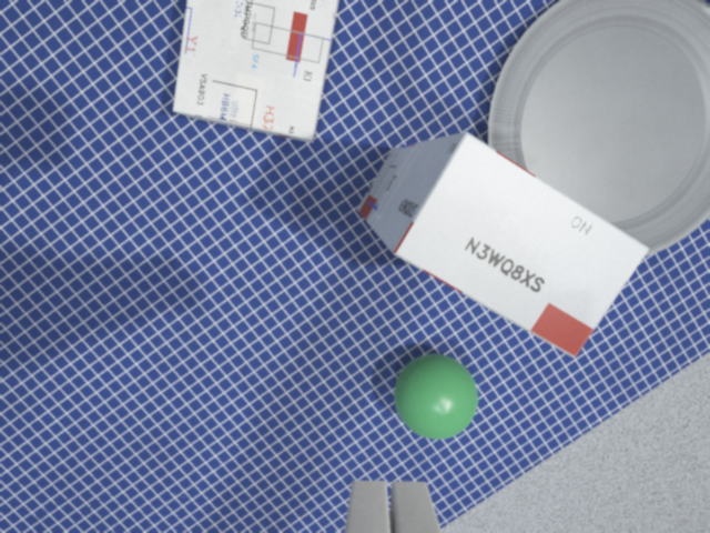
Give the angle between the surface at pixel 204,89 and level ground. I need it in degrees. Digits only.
0

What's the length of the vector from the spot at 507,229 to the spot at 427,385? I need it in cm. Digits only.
17.6

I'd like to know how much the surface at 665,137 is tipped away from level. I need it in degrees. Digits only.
0

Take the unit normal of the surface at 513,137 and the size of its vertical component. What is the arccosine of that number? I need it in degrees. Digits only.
25

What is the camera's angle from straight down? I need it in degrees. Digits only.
12

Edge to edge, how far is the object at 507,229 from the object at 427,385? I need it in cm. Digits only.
5.9

